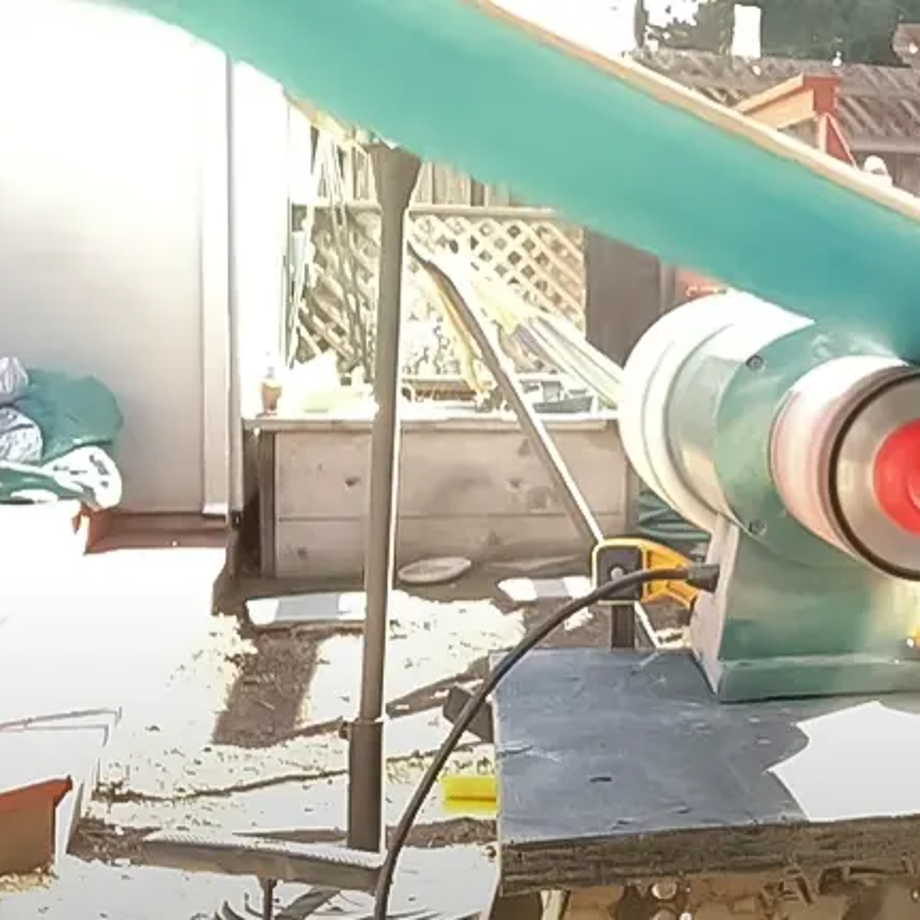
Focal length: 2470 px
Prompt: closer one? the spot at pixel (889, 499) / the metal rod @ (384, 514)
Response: spot at pixel (889, 499)

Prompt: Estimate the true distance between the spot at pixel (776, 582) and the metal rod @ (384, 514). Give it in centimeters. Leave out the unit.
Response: 57.9

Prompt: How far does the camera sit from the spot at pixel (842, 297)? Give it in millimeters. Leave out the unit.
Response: 2402

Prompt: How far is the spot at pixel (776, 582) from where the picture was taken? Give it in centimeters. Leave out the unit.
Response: 248.6

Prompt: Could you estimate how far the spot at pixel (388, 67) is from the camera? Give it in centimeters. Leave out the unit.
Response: 236.9

